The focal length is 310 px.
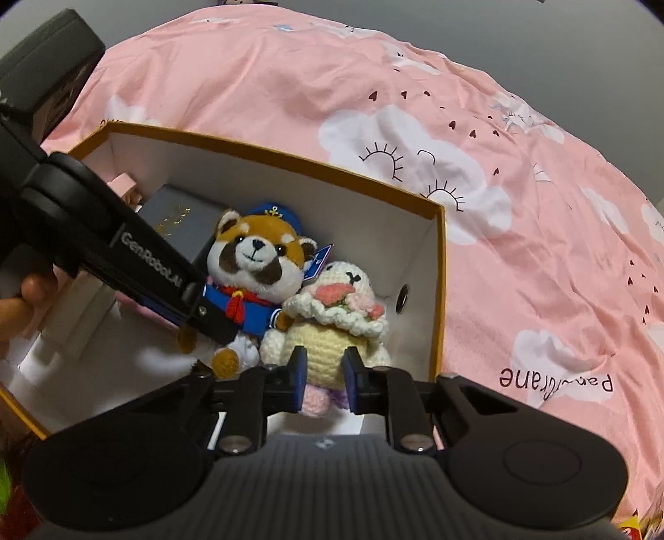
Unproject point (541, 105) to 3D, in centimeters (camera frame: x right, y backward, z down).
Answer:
(114.0, -115.9, -92.7)

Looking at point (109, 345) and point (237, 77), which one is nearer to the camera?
point (109, 345)

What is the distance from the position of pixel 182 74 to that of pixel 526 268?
0.479 meters

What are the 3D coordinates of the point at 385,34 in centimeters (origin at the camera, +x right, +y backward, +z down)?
(14.2, -57.0, -59.3)

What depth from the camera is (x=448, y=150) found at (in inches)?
12.97

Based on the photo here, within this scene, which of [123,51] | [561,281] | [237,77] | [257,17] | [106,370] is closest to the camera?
[106,370]

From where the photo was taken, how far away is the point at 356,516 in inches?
1.48

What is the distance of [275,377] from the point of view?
3.77 inches

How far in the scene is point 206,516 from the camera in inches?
1.38

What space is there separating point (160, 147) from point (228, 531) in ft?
0.844

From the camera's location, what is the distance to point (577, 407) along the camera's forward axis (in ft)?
0.611

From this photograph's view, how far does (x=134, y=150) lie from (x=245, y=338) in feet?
0.628

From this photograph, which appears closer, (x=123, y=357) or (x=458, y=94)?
(x=123, y=357)

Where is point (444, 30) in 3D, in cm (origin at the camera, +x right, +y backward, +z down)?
(59.9, -111.1, -126.5)

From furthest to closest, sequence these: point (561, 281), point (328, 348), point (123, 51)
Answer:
point (123, 51) > point (561, 281) > point (328, 348)

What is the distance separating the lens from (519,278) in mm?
287

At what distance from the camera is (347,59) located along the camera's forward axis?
0.356 m

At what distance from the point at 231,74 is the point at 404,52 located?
41.0cm

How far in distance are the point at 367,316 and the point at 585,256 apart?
38.5 cm

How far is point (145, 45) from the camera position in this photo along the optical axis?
456 mm

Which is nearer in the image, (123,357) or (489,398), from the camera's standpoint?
(489,398)

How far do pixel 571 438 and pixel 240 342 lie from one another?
0.184m

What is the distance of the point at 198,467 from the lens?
0.152 feet
